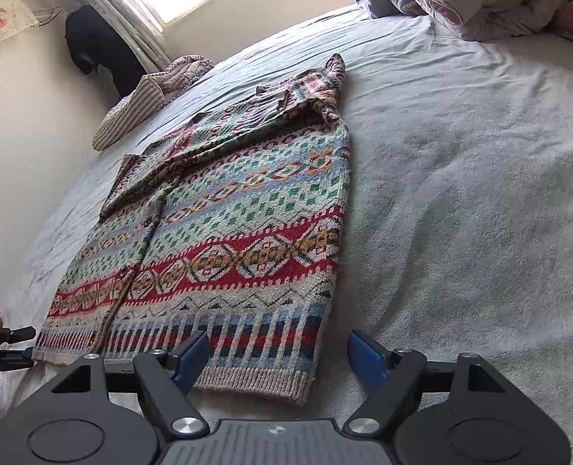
- the grey bed @ (457, 182) camera depth (metres): 0.171
- patterned knit cardigan position in the image: (226, 231)
- nearest pick (point (125, 195), point (470, 78)): point (470, 78)
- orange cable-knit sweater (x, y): Orange cable-knit sweater not found
- point (159, 322) depth (metres): 0.197
